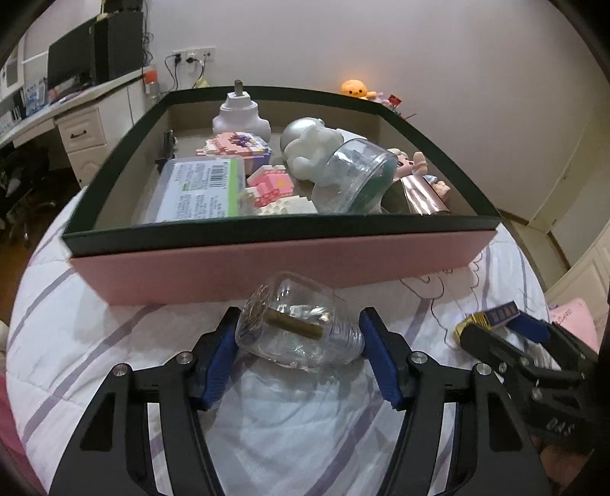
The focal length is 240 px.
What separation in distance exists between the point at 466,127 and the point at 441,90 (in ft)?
1.192

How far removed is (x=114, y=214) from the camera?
4.51 inches

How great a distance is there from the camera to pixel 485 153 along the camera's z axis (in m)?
1.304

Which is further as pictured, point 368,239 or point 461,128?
point 461,128

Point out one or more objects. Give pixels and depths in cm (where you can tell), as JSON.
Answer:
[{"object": "clear-lidded case", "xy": [198, 189]}, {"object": "clear plastic bulb-shaped bottle", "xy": [295, 328]}, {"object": "white striped quilt", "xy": [114, 343], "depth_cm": 9.1}, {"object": "monitor", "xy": [72, 61]}, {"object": "clear dome", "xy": [355, 176]}, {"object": "doll", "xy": [416, 164], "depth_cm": 17.9}]

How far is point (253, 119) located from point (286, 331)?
0.648 feet

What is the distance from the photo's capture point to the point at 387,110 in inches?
9.97

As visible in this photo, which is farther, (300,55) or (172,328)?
(300,55)

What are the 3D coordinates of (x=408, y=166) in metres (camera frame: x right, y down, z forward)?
(0.097, -0.075, 0.183)

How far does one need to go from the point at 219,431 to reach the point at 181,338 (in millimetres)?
51

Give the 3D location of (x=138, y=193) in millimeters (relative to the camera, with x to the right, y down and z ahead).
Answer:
(-128, -45, 151)

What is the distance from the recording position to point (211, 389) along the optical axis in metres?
0.065

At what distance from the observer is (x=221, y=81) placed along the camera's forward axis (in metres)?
0.978

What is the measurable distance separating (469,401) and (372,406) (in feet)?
0.188

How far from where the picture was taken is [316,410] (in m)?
0.093

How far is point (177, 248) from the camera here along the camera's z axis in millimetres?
85

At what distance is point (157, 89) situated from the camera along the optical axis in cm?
87.0

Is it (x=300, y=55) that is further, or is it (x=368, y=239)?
(x=300, y=55)
